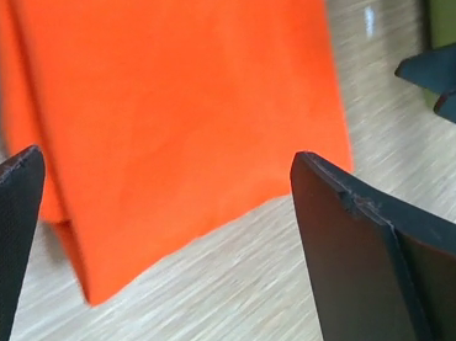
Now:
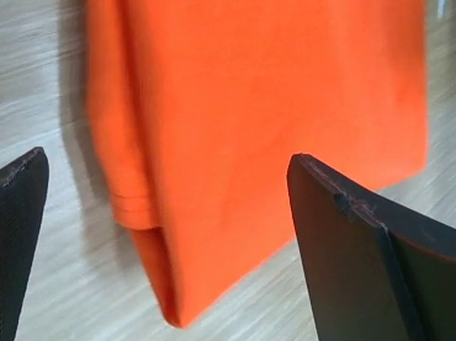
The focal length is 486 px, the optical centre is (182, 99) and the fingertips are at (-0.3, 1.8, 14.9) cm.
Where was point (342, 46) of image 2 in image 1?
[239, 63]
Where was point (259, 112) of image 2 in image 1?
[151, 122]
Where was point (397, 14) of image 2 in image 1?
[302, 34]
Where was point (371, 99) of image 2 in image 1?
[278, 108]
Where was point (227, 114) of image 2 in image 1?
[119, 124]
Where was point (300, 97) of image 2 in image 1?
[194, 108]
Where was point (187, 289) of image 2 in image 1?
[94, 271]
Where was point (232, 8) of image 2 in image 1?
[119, 38]
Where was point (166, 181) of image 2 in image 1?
[68, 180]
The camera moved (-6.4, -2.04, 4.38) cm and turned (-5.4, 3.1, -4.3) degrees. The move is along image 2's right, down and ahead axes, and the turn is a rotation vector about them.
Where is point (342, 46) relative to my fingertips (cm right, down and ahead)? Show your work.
Same point in image 1: (239, 63)
Lens distortion: small
Corrected for the turn = (239, 63) rotated by (5.4, -3.1, 4.3) degrees = (217, 20)
Disparity in x = 217 − 342 = -125 px
Pixels from centre = 217 − 182 = 35 px
Depth = (focal length × move right − pixels from centre × move ahead) ÷ disparity = (486 × (-6.4) − 35 × 4.38) ÷ (-125) = (-3110.4 − 153.3) ÷ (-125) = -3263.7 ÷ (-125) = 26.1 cm
Right of the camera = (x − centre x) × depth ÷ focal length = (342 − 182) × 26.1 ÷ 486 = 8.6 cm
Down from the camera = (y − centre y) × depth ÷ focal length = (46 − 99) × 26.1 ÷ 486 = -2.8 cm
From the fingertips = (right, down, depth) − fingertips = (8.6, -2.8, 26.1) − (-0.3, 1.8, 14.9) = (8.9, -4.6, 11.2) cm
Would the fingertips close on that exact spot? no
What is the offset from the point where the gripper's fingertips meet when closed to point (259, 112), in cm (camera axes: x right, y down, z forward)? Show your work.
Same point in image 1: (151, 122)
Lens distortion: small
Corrected for the turn = (151, 122) rotated by (5.4, -3.1, 4.3) degrees = (125, 73)
Disparity in x = 125 − 259 = -134 px
Pixels from centre = 125 − 182 = -57 px
Depth = (focal length × move right − pixels from centre × move ahead) ÷ disparity = (486 × (-6.4) − (-57) × 4.38) ÷ (-134) = (-3110.4 − (-249.66)) ÷ (-134) = -2860.74 ÷ (-134) = 21.3 cm
Right of the camera = (x − centre x) × depth ÷ focal length = (259 − 182) × 21.3 ÷ 486 = 3.4 cm
Down from the camera = (y − centre y) × depth ÷ focal length = (112 − 99) × 21.3 ÷ 486 = 0.6 cm
From the fingertips = (right, down, depth) − fingertips = (3.4, 0.6, 21.3) − (-0.3, 1.8, 14.9) = (3.7, -1.2, 6.4) cm
Would the fingertips close on that exact spot? no
